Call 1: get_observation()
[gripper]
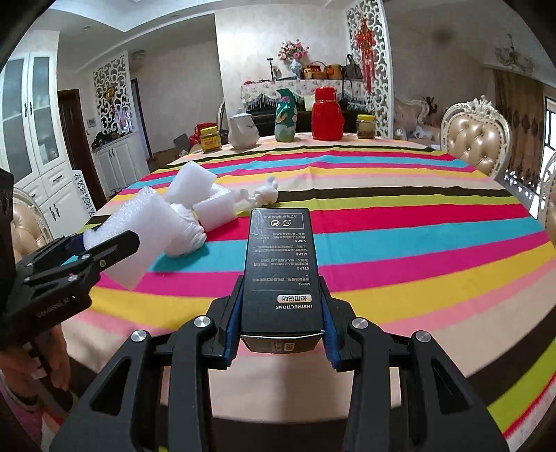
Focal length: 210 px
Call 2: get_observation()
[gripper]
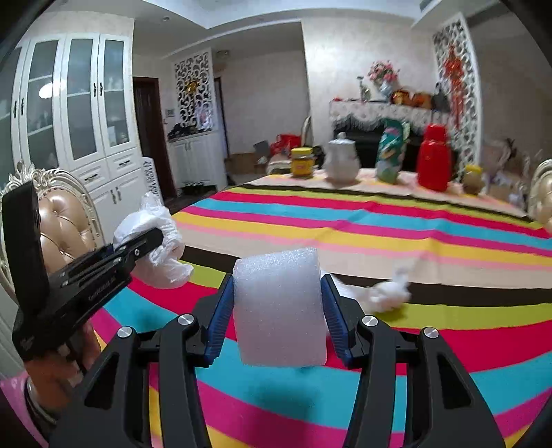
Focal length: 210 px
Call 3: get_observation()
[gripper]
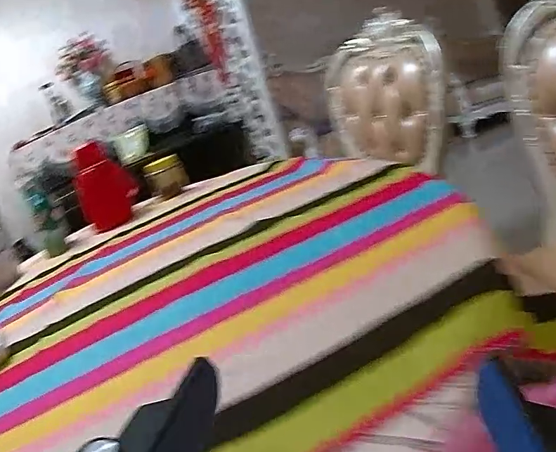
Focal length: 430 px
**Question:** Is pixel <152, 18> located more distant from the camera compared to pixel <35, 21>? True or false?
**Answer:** True

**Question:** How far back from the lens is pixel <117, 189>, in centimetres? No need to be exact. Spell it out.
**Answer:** One hundred twelve centimetres

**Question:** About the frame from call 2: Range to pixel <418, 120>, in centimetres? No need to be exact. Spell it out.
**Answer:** One hundred eighty-five centimetres

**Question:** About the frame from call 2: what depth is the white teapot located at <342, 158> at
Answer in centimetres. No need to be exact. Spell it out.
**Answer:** Sixty-five centimetres

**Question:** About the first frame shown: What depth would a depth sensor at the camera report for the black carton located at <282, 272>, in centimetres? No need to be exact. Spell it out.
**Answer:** Eleven centimetres

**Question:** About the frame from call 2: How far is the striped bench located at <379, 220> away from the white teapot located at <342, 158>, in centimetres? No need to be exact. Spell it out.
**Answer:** Twenty-nine centimetres

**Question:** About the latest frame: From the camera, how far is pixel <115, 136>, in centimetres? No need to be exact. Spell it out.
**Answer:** Two hundred seventy-six centimetres

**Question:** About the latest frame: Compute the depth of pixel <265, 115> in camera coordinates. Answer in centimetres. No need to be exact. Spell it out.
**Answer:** Two hundred seventy-six centimetres

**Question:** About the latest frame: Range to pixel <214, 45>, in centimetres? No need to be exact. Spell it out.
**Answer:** Two hundred eighty-eight centimetres

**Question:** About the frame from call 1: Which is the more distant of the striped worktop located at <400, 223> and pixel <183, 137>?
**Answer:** Pixel <183, 137>

